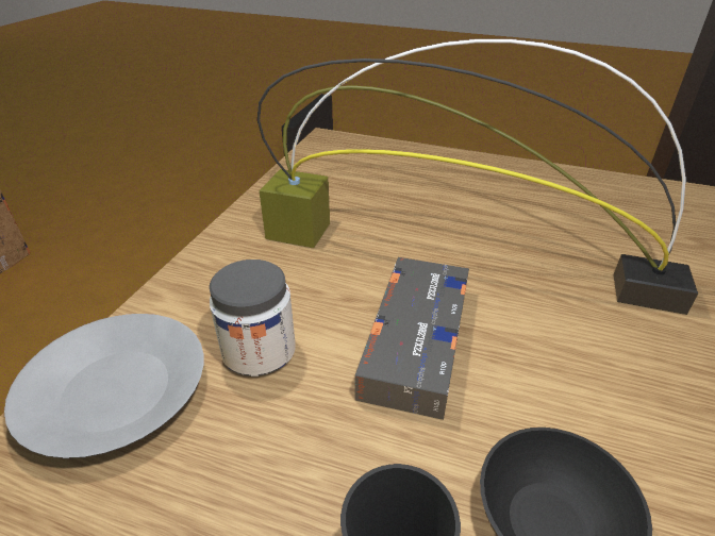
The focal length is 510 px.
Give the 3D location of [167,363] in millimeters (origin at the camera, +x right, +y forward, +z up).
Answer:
(-190, 516, -95)

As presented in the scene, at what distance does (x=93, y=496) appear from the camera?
41.2 cm

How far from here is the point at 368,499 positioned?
336 millimetres

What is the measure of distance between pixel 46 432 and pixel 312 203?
36.5 centimetres

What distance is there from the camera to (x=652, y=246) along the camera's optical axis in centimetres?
68.7

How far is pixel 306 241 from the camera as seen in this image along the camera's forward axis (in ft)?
2.23

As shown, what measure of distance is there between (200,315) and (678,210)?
27.53 inches

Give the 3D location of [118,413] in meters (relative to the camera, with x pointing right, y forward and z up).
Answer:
(-0.217, 0.470, -0.132)

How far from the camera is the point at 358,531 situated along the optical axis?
33.7 centimetres

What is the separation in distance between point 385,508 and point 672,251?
1.811 ft

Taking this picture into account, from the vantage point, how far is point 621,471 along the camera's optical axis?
383mm

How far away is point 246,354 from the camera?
483 mm

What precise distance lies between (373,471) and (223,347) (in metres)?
0.22

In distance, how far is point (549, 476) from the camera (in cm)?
41.4

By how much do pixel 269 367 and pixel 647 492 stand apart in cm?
34.3

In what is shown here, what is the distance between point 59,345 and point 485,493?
0.42 metres

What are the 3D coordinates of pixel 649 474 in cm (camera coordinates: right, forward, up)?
(24.4, 42.3, -17.3)

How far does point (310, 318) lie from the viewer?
57.5 cm
